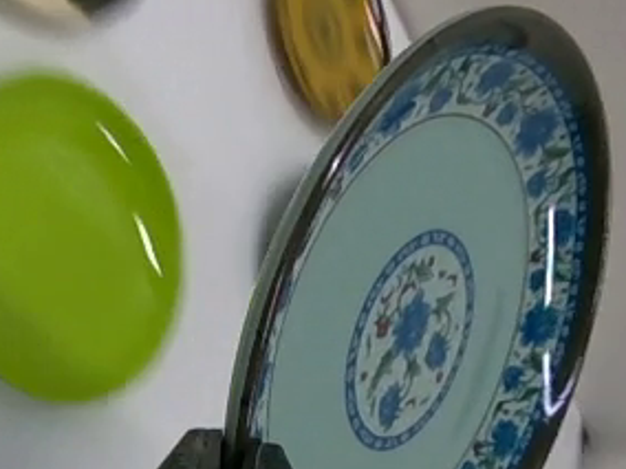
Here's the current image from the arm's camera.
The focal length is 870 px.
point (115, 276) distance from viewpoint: 421 mm
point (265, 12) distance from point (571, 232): 394 mm
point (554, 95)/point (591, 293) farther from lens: point (591, 293)
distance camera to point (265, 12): 585 mm
